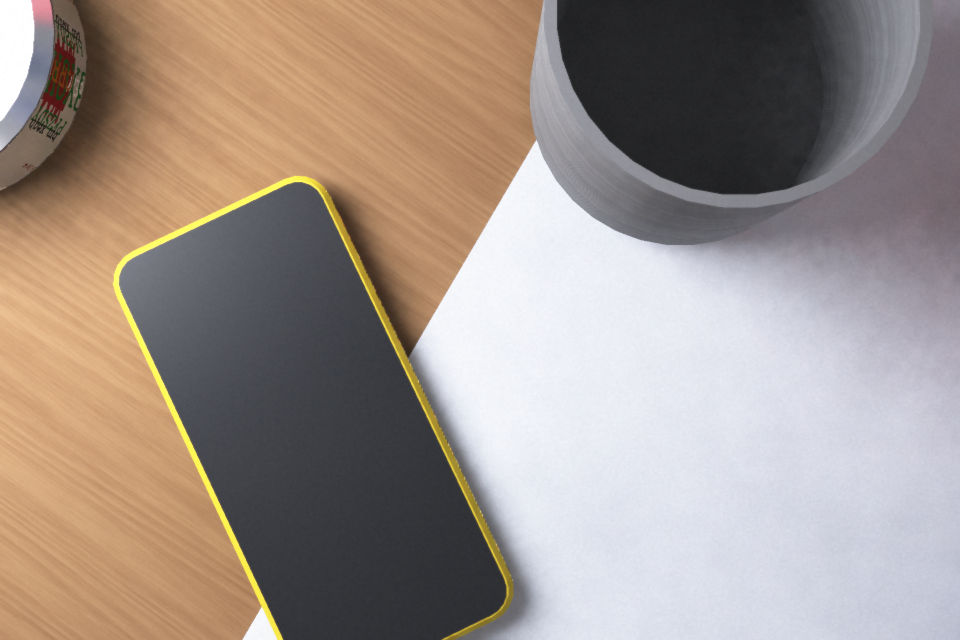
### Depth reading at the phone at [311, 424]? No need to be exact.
About 13 inches.

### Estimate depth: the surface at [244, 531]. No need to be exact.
About 13 inches.

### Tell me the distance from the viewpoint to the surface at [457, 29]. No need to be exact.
About 14 inches.

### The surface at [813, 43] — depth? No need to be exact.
About 14 inches.

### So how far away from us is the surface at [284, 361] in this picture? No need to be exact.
About 13 inches.

